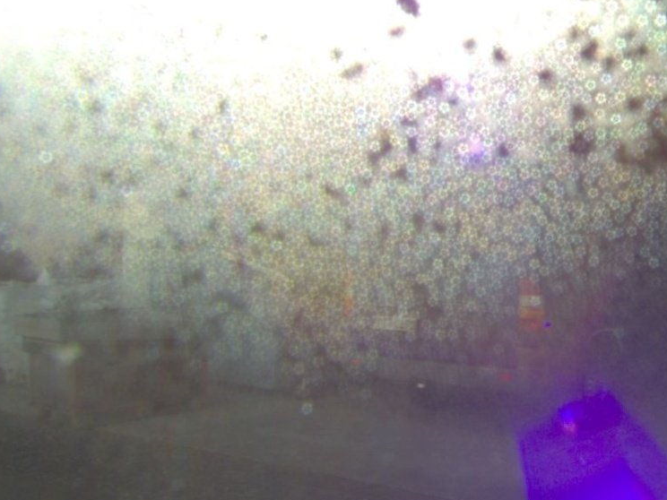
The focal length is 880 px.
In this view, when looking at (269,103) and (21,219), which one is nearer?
(21,219)

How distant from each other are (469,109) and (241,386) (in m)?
11.3

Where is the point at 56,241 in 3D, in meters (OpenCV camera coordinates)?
(-3.37, -0.11, 11.96)

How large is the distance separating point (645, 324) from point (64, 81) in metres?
16.9

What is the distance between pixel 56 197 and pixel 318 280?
4.76 m

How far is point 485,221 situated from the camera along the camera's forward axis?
29.1 feet

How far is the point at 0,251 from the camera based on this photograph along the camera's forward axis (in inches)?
451

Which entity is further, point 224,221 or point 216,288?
point 224,221

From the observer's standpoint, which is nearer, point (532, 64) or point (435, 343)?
point (435, 343)

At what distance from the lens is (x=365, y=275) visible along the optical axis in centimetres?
730

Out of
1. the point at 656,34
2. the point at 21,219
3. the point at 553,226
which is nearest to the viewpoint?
the point at 553,226

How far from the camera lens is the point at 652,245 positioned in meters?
7.67

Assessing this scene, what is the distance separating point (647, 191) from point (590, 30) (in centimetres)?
639

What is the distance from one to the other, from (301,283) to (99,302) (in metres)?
2.83

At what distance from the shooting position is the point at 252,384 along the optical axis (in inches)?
352

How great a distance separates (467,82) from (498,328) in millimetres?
11512

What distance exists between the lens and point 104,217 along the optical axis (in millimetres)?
12374

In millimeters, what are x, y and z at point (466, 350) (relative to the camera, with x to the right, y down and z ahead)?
(1004, 734, 6573)

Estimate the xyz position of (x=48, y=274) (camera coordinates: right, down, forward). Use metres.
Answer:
(-3.14, 0.26, 10.81)

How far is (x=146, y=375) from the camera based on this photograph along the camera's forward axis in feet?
26.3

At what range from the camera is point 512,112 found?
62.9ft

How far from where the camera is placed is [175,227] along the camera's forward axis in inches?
386

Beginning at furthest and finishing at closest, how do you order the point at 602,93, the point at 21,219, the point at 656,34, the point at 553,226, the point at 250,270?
the point at 602,93 > the point at 656,34 > the point at 21,219 > the point at 250,270 > the point at 553,226
